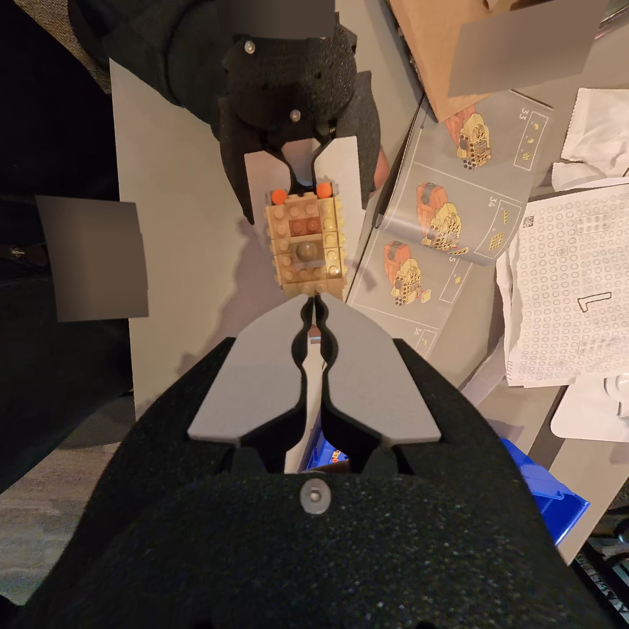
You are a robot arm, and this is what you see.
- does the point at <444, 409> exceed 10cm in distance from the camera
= No.
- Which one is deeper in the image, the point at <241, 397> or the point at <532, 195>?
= point at <532, 195>
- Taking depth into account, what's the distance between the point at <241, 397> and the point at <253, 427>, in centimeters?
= 1.0
